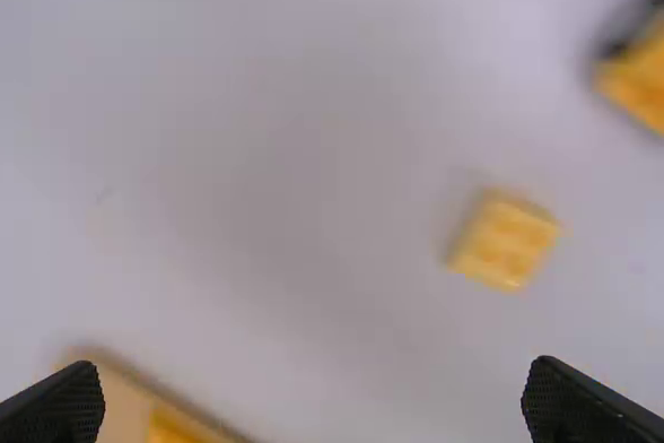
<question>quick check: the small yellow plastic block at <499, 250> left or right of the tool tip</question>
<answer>For the small yellow plastic block at <499, 250>, it's right.</answer>
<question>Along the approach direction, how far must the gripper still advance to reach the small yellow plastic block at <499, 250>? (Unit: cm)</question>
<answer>Still 10.8 centimetres.</answer>
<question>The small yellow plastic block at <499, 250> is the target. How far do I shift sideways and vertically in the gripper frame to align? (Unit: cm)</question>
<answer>To line the gripper up with the small yellow plastic block at <499, 250> in its own frame, it should move 8.7 centimetres to the right and 2.8 centimetres down.</answer>
